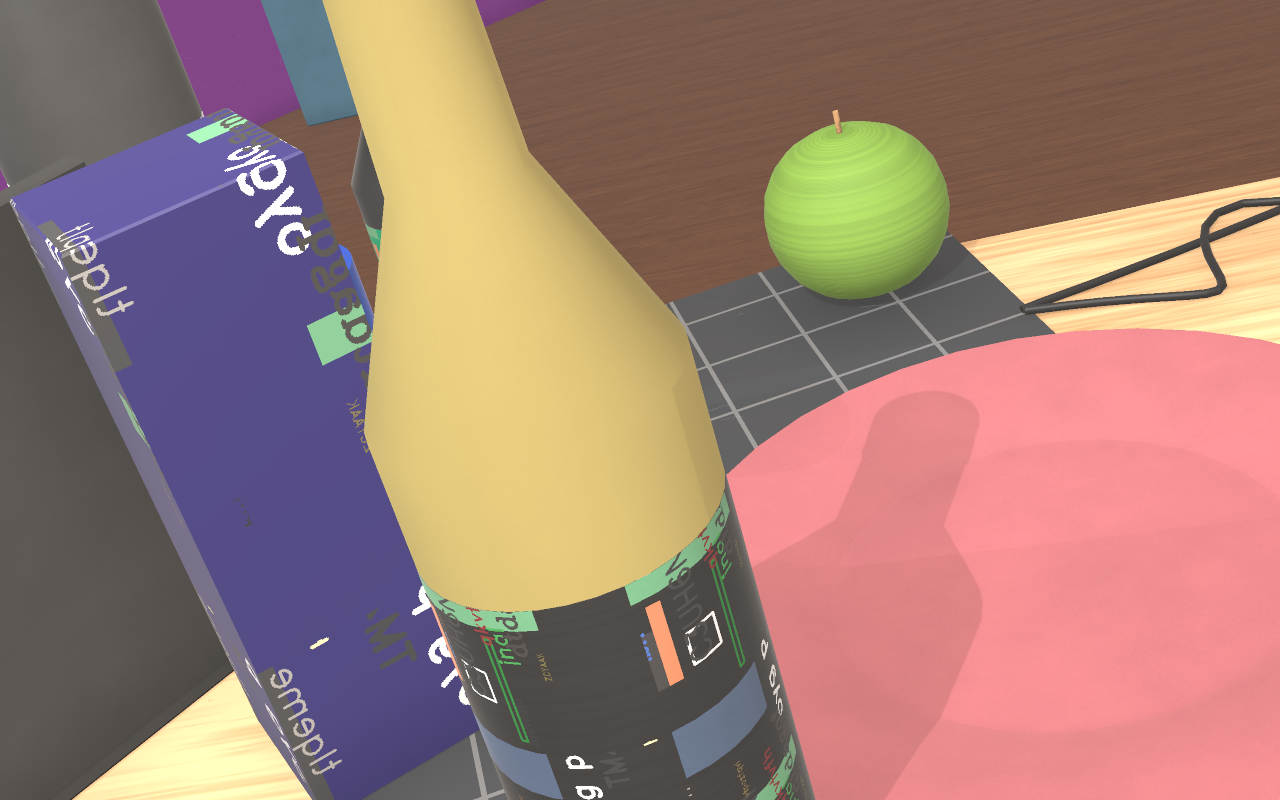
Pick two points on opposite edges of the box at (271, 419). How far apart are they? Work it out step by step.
Actual size ≈ 22.0 cm
Endpoints: (140, 144), (433, 756)
Apparent size = √((433 - 140)² + (756 - 144)²) = 679 px
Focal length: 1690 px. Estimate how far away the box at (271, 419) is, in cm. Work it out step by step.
Distance from the camera = focal length · actual size / apparent size = 1690 · 22.0 / 679 = 54.8 cm
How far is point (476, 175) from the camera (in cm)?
34.2
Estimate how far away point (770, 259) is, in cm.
270.1
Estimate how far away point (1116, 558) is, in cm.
56.3
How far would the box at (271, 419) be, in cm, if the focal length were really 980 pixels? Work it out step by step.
Distance from the camera = focal length · actual size / apparent size = 980 · 22.0 / 679 = 31.8 cm
